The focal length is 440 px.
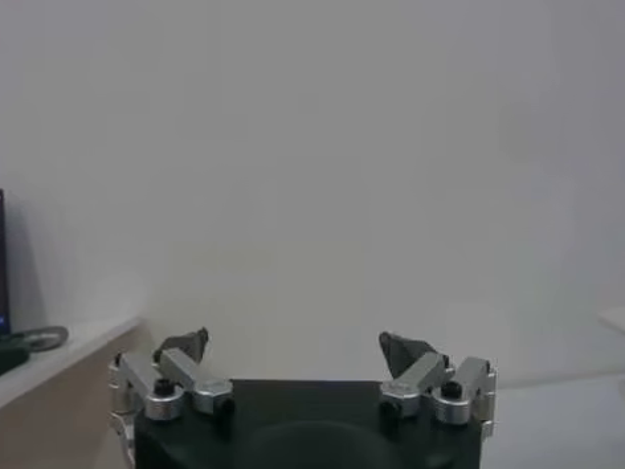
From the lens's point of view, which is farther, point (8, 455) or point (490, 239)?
point (8, 455)

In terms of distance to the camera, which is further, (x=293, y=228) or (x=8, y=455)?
(x=8, y=455)

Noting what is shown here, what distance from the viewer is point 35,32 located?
28.40 inches

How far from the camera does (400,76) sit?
2.157ft

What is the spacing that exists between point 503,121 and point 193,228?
0.497m

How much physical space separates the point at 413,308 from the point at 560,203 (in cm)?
25.5

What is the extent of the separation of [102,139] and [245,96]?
0.851 feet

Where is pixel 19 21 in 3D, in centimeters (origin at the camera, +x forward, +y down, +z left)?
(72.3, -37.5, 51.7)

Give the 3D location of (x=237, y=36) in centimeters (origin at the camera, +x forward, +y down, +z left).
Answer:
(68.3, -31.4, 12.0)

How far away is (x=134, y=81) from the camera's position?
2.311 feet

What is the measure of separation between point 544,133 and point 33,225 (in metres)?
0.841

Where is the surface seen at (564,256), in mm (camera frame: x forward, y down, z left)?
(647, 31, -360)

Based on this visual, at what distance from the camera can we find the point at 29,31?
722mm

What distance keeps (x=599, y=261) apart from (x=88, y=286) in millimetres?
802

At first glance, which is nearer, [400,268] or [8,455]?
[400,268]

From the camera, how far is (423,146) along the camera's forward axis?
0.658 meters

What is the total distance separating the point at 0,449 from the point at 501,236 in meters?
0.941

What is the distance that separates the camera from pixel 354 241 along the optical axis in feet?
2.215

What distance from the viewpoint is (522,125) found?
643mm

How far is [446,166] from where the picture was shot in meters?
0.656

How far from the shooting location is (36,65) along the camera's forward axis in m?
0.723
